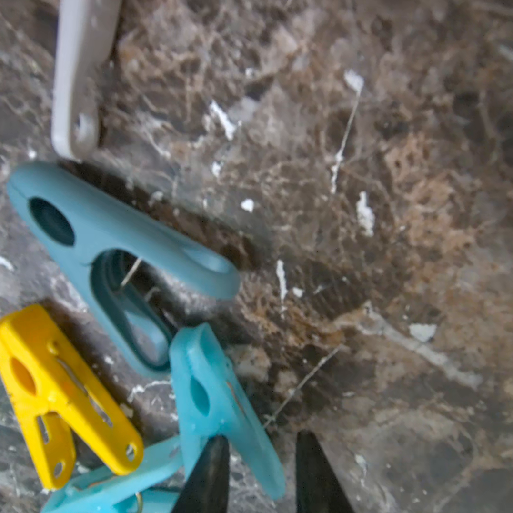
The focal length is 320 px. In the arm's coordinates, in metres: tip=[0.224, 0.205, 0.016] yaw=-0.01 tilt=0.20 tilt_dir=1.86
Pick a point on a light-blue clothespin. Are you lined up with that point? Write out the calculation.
Light-blue clothespin: at (215, 396)
Spot straight below the gripper: (262, 452)
Error right in the picture ≈ -0.012 m
Error up in the picture ≈ 0.021 m
Picture right, in the arm's axes = (cos(yaw), sin(yaw)) = (cos(-0.01), sin(-0.01)) = (1.000, -0.010)
Picture up, in the arm's axes = (-sin(yaw), cos(yaw)) = (0.010, 1.000)
Move = error right * picture right + error up * picture up = -0.012 * (1.000, -0.010) + 0.021 * (0.010, 1.000) = (-0.012, 0.021) m
New position = tip + move = (0.224, 0.205) + (-0.012, 0.021) = (0.212, 0.226) m
Length of the move = sqrt((-0.012)^2 + 0.021^2) = 0.024 m
Lined up (within 0.02 m)? 0.024 >= 0.02, so no
